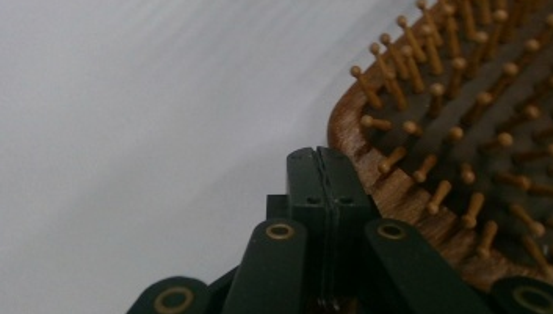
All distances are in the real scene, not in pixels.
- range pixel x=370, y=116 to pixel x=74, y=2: 141 millimetres
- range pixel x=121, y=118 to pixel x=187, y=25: 47 millimetres
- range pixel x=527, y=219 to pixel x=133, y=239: 115 millimetres
